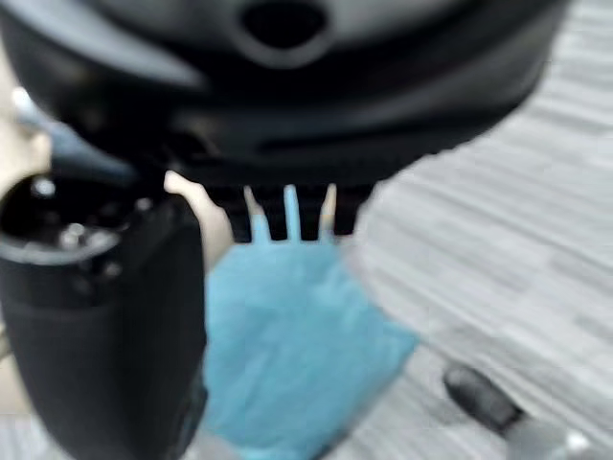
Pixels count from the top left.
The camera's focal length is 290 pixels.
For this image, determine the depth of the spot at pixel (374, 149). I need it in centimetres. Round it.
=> 7
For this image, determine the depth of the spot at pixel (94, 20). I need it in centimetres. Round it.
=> 4
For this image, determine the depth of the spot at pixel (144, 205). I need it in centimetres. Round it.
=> 8
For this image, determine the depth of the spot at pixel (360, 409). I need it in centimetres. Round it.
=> 58
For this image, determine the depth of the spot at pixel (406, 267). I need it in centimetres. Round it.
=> 66
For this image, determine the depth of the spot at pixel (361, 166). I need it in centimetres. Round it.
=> 7
